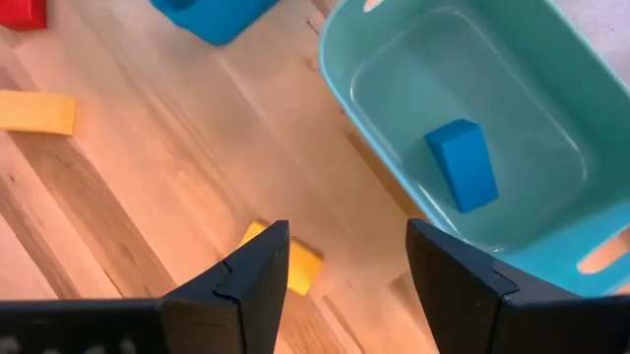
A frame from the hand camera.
### The teal bin located at <512, 88>: offset from the fingertips, in the hand frame?
A) 13.6cm to the left, 3.5cm up and 15.4cm forward B) 13.6cm to the right, 3.5cm up and 15.4cm forward C) 13.6cm to the left, 3.5cm down and 15.4cm forward D) 13.6cm to the right, 3.5cm down and 15.4cm forward
B) 13.6cm to the right, 3.5cm up and 15.4cm forward

### how much further forward from the fingertips to the blue block located at <463, 163>
A) 11.8cm B) 24.3cm
A) 11.8cm

